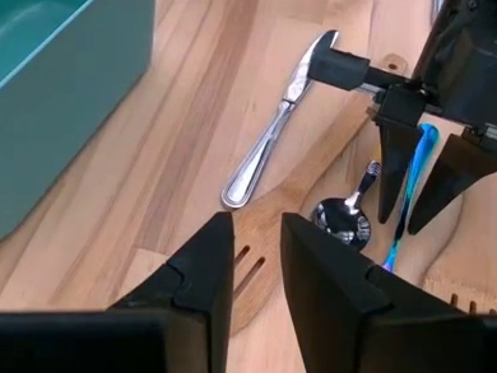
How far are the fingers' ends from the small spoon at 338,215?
0.183 m away.

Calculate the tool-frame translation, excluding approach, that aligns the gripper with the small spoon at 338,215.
Shift 0.068 m to the right and 0.073 m down.

